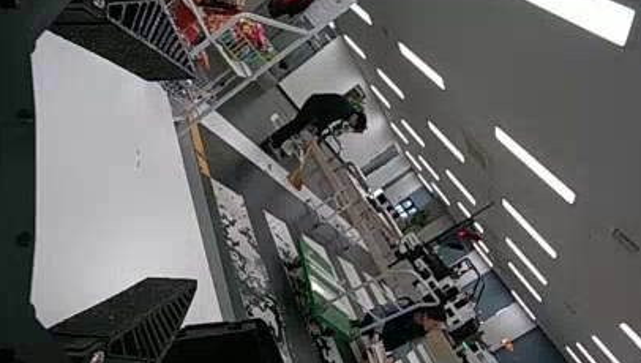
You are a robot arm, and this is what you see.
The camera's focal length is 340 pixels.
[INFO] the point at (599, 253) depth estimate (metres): 4.1
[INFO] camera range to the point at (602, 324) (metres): 5.7
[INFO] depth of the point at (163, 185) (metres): 0.7
